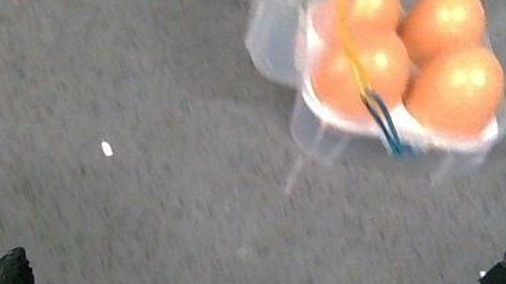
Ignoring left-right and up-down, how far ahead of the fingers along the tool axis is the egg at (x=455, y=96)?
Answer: Approximately 5.9 inches.
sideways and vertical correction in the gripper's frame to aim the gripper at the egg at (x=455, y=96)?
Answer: 4.0 inches right, 1.3 inches down.
